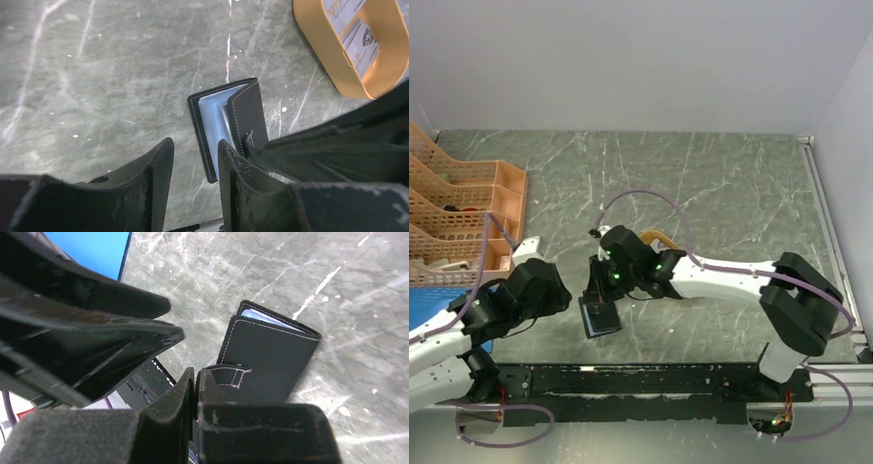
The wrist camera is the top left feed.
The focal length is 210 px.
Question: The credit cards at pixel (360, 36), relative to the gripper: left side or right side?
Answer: right

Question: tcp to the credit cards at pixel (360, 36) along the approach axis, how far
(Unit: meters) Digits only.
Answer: 0.185

